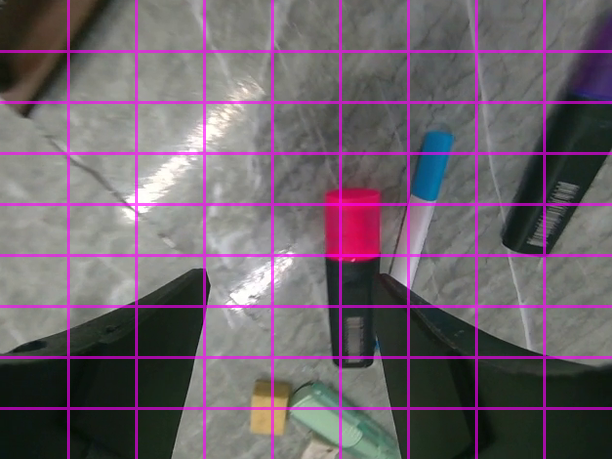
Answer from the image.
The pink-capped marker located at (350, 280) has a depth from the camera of nineteen centimetres.
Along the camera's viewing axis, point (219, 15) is sixteen centimetres out.
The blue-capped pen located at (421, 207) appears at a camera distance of eighteen centimetres.
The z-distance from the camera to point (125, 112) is eighteen centimetres.
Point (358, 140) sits eighteen centimetres from the camera.
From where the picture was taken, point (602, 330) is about twenty-two centimetres away.
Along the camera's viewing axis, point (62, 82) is seventeen centimetres out.
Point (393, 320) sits twelve centimetres from the camera.
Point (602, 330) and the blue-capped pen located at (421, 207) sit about fourteen centimetres from each other.
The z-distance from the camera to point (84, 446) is seven centimetres.
